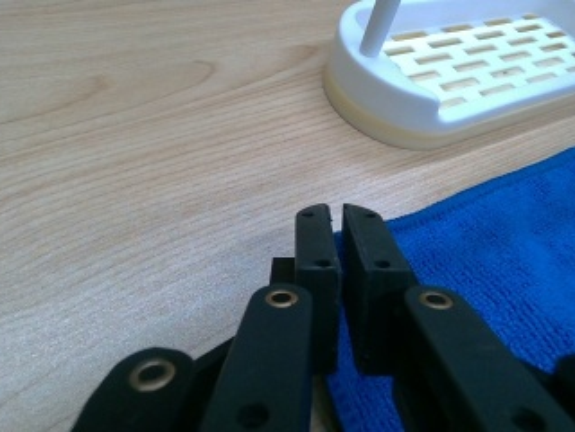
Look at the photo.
pixel <254, 96>-pixel <216, 278> closer to camera = Pixel <216, 278>
range pixel <146, 71> to the cloth @ <545, 251> = 163 mm
sensor-to-pixel <70, 80> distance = 143 mm
the cloth @ <545, 251> range from camera = 136 mm
pixel <4, 51> distance from viewpoint = 145 mm
pixel <146, 71> observed depth = 153 mm
direct distance pixel <254, 96>–pixel <70, 80> = 67 mm
